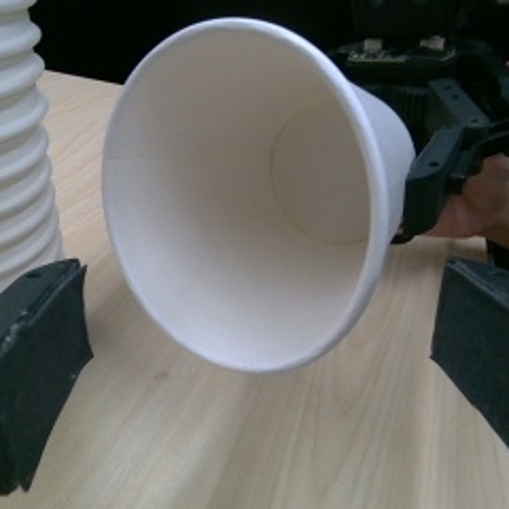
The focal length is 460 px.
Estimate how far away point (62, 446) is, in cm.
18.0
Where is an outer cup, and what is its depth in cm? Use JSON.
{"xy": [257, 153], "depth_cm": 16.9}
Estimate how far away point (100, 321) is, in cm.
23.8
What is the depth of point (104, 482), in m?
0.170
